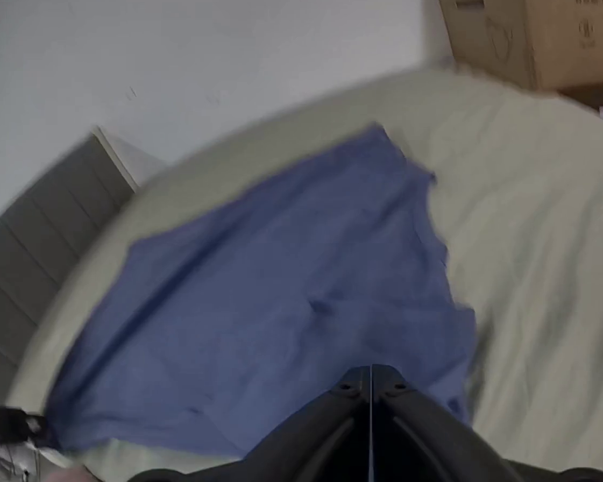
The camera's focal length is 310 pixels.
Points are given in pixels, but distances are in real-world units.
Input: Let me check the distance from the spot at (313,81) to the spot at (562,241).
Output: 105.0 centimeters
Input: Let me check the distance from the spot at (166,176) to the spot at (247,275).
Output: 103.9 centimeters
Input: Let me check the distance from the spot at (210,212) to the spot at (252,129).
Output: 63.8 centimeters
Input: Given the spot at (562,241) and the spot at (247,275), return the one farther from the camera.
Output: The spot at (247,275)
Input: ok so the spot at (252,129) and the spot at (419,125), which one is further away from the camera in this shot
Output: The spot at (252,129)
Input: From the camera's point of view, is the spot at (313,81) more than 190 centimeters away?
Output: Nope
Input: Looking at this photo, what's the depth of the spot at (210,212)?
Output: 60.6 centimeters
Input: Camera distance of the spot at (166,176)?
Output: 123.2 centimeters
